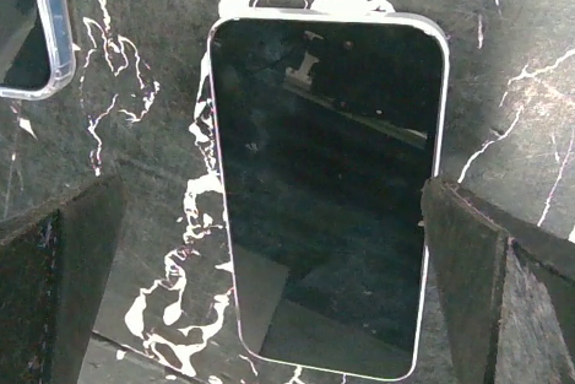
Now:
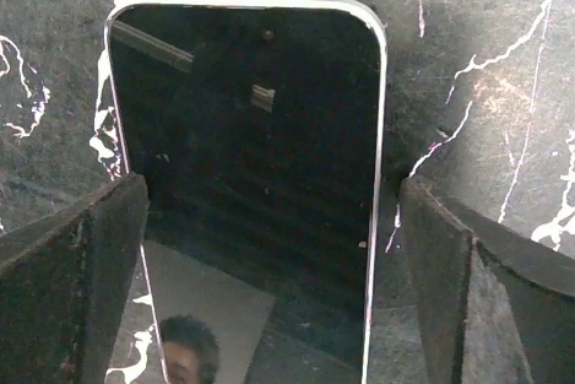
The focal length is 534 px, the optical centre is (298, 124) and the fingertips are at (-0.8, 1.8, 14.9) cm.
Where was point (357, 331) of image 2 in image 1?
[414, 301]
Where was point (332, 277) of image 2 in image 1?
[395, 251]
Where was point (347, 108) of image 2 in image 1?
[413, 108]
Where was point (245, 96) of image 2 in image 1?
[323, 95]
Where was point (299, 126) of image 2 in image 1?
[370, 122]
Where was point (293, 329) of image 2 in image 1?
[356, 296]
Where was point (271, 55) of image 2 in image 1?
[349, 61]
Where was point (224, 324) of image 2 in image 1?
[294, 290]
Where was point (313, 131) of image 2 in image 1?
[381, 126]
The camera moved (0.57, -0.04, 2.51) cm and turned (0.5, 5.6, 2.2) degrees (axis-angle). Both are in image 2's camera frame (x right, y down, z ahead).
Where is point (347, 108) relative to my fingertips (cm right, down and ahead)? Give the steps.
Same point in image 1: (413, 108)
Lens distortion: small
With the camera's turn undone = (413, 108) rotated by (-0.5, -5.6, -2.2) degrees = (359, 110)
Shift in x = 359 - 347 = 12 px
Pixels from centre = 359 - 298 = 61 px
Depth = (focal length * move right - pixels from centre * move ahead) / shift = (534 * 0.57 - 61 * 2.51) / 12 = (304.38 - 153.11) / 12 = 151.27 / 12 = 12.6 cm
Right of the camera = (x - centre x) * depth / focal length = (347 - 298) * 12.6 / 534 = 1.2 cm
Down from the camera = (y - centre y) * depth / focal length = (108 - 124) * 12.6 / 534 = -0.4 cm
Offset = (right, down, depth) - fingertips = (1.2, -0.4, 12.6) - (-0.8, 1.8, 14.9) = (2.0, -2.2, -2.3) cm
Between the fingers? no
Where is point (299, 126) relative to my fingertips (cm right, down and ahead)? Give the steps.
Same point in image 1: (370, 122)
Lens distortion: small
With the camera's turn undone = (370, 122) rotated by (-0.5, -5.6, -2.2) degrees = (317, 125)
Shift in x = 317 - 299 = 18 px
Pixels from centre = 317 - 298 = 19 px
Depth = (focal length * move right - pixels from centre * move ahead) / shift = (534 * 0.57 - 19 * 2.51) / 18 = (304.38 - 47.69) / 18 = 256.69 / 18 = 14.3 cm
Right of the camera = (x - centre x) * depth / focal length = (299 - 298) * 14.3 / 534 = 0.0 cm
Down from the camera = (y - centre y) * depth / focal length = (126 - 124) * 14.3 / 534 = 0.1 cm
Offset = (right, down, depth) - fingertips = (0.0, 0.1, 14.3) - (-0.8, 1.8, 14.9) = (0.8, -1.7, -0.6) cm
Between the fingers? maybe
